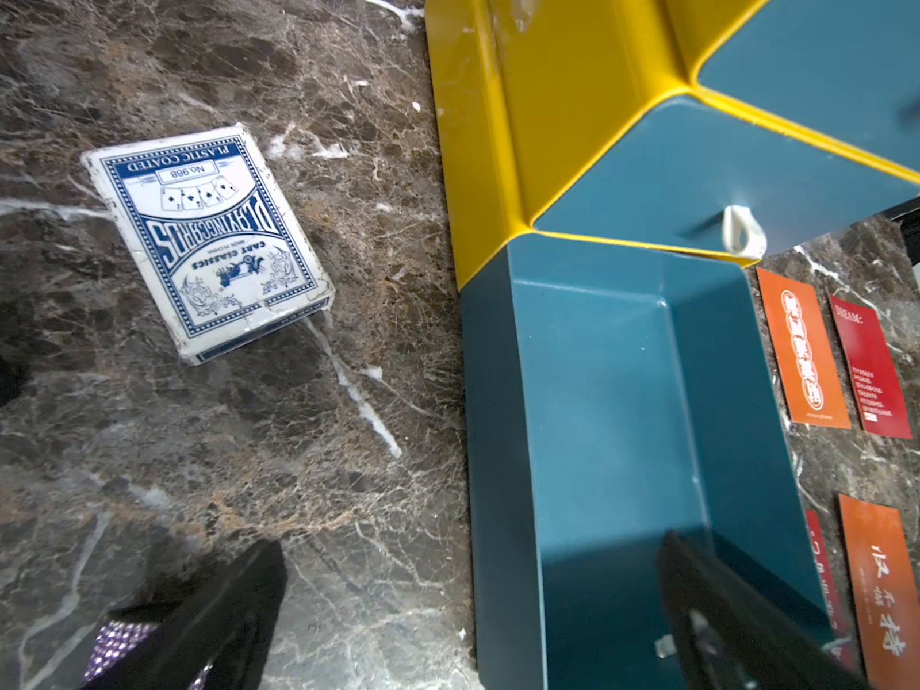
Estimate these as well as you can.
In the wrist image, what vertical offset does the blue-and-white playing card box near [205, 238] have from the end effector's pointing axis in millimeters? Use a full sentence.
In the gripper's frame, the blue-and-white playing card box sits relative to its pointing line, up or down, at 47 millimetres up.
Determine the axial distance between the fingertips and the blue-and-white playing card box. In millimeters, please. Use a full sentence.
In the pointing direction, the distance still to close between the jaws and the blue-and-white playing card box is 106 millimetres.
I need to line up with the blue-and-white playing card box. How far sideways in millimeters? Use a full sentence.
The lateral move that lines the hand up with the blue-and-white playing card box is 113 millimetres to the left.
